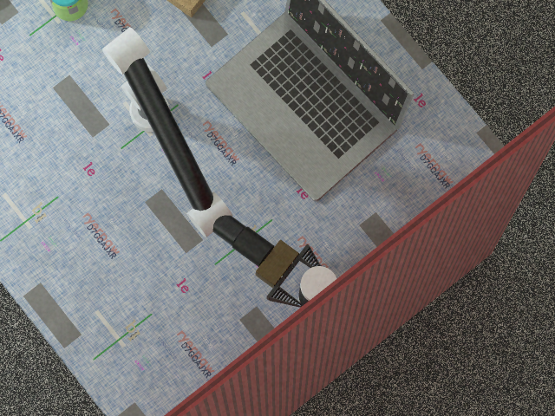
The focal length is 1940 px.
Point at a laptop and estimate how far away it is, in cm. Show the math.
Location: (313, 95)
Endpoints: (257, 35), (370, 154)
Size in the image = √((370 - 257)² + (154 - 35)²) = 164 px
Actual size ≈ 33.4 cm
Depth = focal length × actual size / size in the image = 1940 × 33.4 / 164 = 395.1 cm
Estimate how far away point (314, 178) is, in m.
3.85
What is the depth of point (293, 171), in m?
3.86
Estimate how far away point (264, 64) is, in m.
3.90
